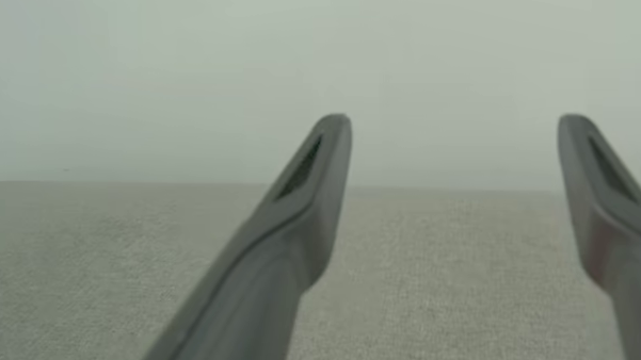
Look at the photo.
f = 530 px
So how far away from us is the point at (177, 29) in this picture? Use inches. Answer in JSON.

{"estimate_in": 28.3}

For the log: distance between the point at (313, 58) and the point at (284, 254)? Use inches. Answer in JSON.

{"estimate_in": 23.8}

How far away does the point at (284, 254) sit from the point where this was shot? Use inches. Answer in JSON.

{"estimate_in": 3.2}

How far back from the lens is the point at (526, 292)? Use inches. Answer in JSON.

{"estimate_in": 13.6}

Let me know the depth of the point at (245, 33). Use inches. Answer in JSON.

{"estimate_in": 26.9}

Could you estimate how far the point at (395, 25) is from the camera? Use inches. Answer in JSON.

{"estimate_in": 23.9}

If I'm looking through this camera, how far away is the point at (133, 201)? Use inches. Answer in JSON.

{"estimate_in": 22.7}

